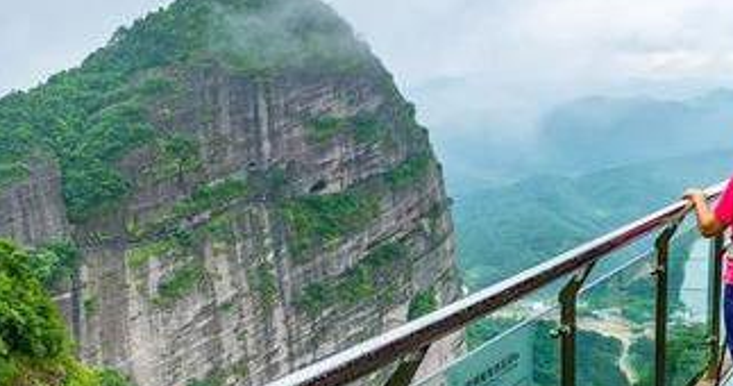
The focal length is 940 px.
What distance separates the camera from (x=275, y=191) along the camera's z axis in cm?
5468

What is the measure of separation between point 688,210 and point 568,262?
1.10 m

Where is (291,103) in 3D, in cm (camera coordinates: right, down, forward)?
(-447, -534, 5710)

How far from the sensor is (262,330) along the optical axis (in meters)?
50.1

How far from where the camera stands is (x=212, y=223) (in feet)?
164

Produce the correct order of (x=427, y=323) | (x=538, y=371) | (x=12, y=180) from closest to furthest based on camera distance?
(x=427, y=323) → (x=538, y=371) → (x=12, y=180)

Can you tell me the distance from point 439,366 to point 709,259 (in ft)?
7.89

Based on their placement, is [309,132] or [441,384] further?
[309,132]

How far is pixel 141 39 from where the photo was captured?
2451 inches

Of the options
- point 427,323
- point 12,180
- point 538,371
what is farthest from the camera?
point 12,180

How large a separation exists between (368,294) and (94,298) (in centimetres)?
1978

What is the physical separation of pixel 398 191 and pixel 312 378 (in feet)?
198

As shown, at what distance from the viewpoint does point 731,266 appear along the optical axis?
10.4 ft

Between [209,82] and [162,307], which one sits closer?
[162,307]

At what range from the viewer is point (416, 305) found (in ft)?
193

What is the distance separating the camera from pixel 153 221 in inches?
1854

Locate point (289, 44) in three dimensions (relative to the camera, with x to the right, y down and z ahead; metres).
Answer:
(-4.99, -9.61, 62.10)

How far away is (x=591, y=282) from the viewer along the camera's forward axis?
273 centimetres

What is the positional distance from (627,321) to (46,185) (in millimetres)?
42730

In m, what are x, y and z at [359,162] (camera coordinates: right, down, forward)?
(-0.42, -1.92, 60.25)

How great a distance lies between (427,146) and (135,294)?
2827 centimetres

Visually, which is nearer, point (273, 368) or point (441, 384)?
point (441, 384)

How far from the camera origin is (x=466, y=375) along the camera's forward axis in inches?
84.0
